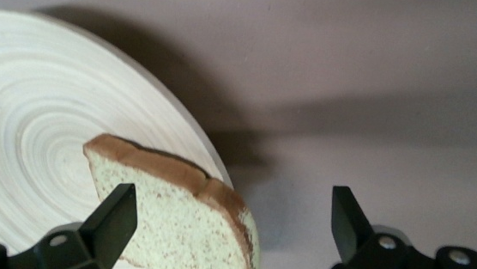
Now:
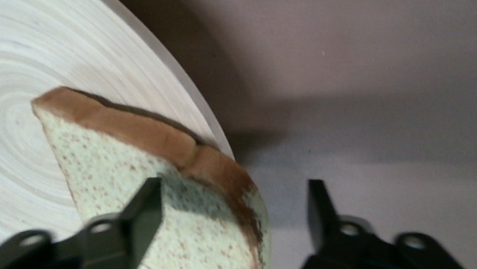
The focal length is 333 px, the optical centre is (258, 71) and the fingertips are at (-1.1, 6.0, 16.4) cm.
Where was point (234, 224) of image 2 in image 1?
[232, 236]
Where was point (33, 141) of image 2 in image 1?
[75, 176]
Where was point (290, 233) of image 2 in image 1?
[280, 254]
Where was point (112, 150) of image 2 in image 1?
[144, 182]
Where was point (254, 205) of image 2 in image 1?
[247, 222]
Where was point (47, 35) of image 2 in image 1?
[100, 97]
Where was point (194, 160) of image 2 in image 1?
[204, 189]
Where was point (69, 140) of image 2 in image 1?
[110, 175]
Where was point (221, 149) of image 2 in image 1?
[224, 181]
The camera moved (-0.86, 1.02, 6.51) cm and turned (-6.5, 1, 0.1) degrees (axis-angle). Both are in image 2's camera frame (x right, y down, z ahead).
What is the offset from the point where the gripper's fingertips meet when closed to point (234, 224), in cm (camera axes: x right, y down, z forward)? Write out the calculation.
Same point in image 1: (232, 236)
Lens distortion: small
With the camera's turn undone = (232, 236) rotated by (6.5, -1, -0.1) degrees = (228, 192)
Disparity in y = 192 - 224 = -32 px
Pixels from centre = 192 - 71 = 121 px
Depth = (focal length × move down - pixels from centre × move ahead) / disparity = (333 × 1.02 - 121 × 6.51) / (-32) = (339.66 - 787.71) / (-32) = -448.05 / (-32) = 14.0 cm
Right of the camera = (x - centre x) × depth / focal length = (234 - 258) × 14.0 / 333 = -1.0 cm
Down from the camera = (y - centre y) × depth / focal length = (224 - 71) × 14.0 / 333 = 6.4 cm
Offset = (right, down, depth) - fingertips = (-1.0, 6.4, 14.0) - (-1.1, 6.0, 16.4) = (0.1, 0.4, -2.4) cm
Between the fingers? yes
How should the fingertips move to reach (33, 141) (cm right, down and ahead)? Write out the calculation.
Same point in image 1: (75, 176)
Lens distortion: small
With the camera's turn undone = (75, 176) rotated by (6.5, -1, -0.1) degrees = (73, 137)
Disparity in x = 73 - 33 = 40 px
Pixels from centre = 73 - 258 = -185 px
Depth = (focal length × move right - pixels from centre × move ahead) / disparity = (333 × (-0.86) - (-185) × 6.51) / 40 = (-286.38 - (-1204.35)) / 40 = 917.97 / 40 = 22.9 cm
Right of the camera ≈ -15.7 cm
Down from the camera ≈ 4.8 cm
Offset = (right, down, depth) - fingertips = (-15.7, 4.8, 22.9) - (-1.1, 6.0, 16.4) = (-14.6, -1.2, 6.5) cm
Between the fingers? no
